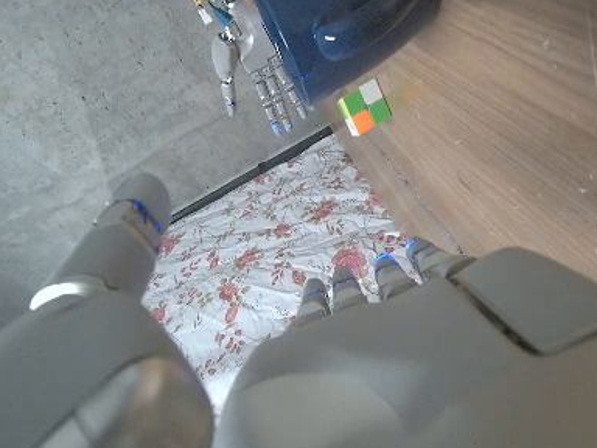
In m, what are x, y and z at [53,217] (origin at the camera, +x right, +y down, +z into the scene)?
(-0.779, -0.021, 1.223)

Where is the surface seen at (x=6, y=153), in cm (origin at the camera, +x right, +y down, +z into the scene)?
(-80.4, -18.2, 107.4)

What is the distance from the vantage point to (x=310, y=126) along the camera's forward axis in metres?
1.222

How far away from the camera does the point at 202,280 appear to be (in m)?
0.997

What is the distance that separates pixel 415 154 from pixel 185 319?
738 mm

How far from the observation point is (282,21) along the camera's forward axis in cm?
18.9

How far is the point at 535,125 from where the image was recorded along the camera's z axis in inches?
7.27

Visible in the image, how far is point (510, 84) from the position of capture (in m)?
0.189

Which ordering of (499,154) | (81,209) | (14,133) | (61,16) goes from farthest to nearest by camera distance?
(81,209), (14,133), (61,16), (499,154)

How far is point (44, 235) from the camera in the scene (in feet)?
4.123

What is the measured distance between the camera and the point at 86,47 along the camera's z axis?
95.8 centimetres

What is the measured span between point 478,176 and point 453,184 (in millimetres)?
60

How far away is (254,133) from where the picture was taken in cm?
119.4

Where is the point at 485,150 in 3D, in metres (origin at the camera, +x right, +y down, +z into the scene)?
(0.143, -0.052, 0.250)

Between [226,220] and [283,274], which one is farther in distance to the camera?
[226,220]

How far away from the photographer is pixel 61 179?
1.155 meters

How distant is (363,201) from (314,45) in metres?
0.741

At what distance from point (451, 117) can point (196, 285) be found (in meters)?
0.856

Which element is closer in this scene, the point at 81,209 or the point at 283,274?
the point at 283,274

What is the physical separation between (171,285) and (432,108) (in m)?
0.922

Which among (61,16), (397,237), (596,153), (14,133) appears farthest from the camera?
(14,133)

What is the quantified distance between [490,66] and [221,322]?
31.83 inches

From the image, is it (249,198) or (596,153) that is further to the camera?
(249,198)
